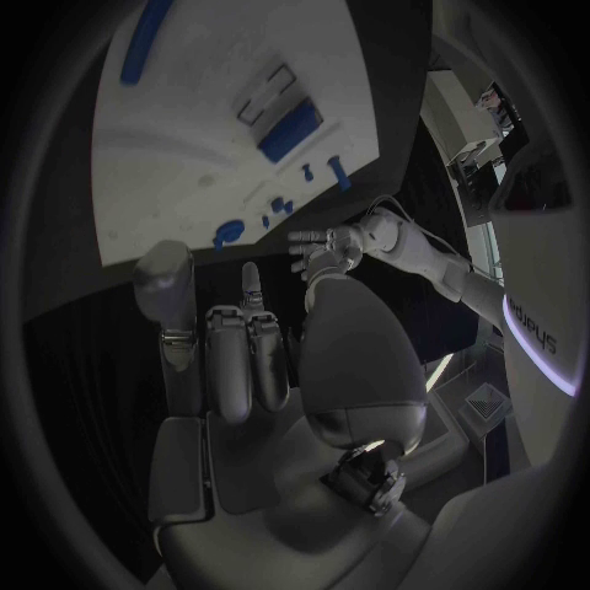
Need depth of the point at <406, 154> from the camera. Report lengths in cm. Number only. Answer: 28.0
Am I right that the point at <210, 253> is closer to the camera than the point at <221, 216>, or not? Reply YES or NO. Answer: NO
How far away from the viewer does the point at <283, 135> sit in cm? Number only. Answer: 12.8
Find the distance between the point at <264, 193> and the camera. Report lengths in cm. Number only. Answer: 26.5
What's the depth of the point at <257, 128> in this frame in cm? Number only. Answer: 12.8
